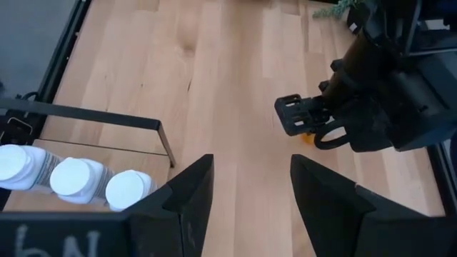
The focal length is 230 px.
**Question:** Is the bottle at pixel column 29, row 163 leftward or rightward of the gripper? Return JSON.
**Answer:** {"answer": "left"}

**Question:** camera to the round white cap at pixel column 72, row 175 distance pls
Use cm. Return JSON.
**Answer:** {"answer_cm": 24.4}

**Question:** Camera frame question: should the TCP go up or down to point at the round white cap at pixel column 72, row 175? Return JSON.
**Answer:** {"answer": "down"}

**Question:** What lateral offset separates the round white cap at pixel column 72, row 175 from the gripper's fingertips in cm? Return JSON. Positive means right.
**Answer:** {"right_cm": -17.5}

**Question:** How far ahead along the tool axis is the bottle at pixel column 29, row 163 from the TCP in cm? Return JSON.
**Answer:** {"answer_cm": 12.3}

